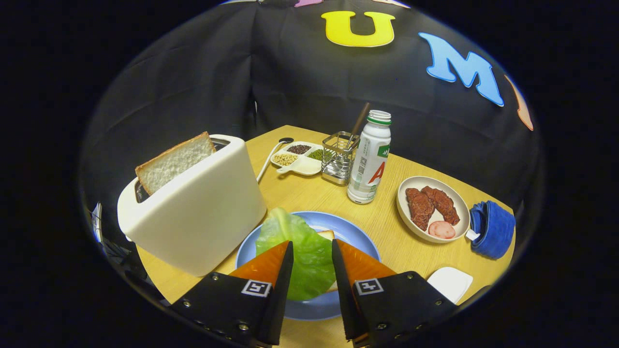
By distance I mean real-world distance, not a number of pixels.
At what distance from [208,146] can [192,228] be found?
120 millimetres

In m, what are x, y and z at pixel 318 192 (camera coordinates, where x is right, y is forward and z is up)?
(0.011, 0.353, -0.043)

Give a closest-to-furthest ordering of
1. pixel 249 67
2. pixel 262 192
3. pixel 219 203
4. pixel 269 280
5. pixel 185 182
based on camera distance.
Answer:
pixel 269 280 < pixel 185 182 < pixel 219 203 < pixel 262 192 < pixel 249 67

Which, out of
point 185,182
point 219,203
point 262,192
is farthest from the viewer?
point 262,192

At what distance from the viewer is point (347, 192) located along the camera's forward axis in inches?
13.15

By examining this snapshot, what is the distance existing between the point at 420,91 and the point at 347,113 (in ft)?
1.001

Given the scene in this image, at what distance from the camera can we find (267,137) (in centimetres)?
63.6

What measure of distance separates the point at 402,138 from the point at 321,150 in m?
0.297

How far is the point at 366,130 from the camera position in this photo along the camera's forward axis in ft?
0.782

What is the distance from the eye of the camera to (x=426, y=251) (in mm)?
193

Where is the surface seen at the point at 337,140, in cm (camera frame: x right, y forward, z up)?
(6.1, 38.4, 10.4)

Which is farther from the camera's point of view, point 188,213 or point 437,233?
point 437,233

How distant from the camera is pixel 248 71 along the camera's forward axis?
0.585 metres

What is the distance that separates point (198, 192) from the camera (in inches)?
5.36

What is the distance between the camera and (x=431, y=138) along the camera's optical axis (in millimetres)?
409

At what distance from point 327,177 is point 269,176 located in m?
0.154

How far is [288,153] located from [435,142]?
1.674 ft

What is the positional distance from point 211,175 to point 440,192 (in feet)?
1.491

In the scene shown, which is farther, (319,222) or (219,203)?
(319,222)

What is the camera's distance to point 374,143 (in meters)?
0.236

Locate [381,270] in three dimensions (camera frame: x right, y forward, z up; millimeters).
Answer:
(46, 78, -73)

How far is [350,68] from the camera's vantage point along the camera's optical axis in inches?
16.33

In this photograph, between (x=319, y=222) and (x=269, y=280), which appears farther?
(x=319, y=222)
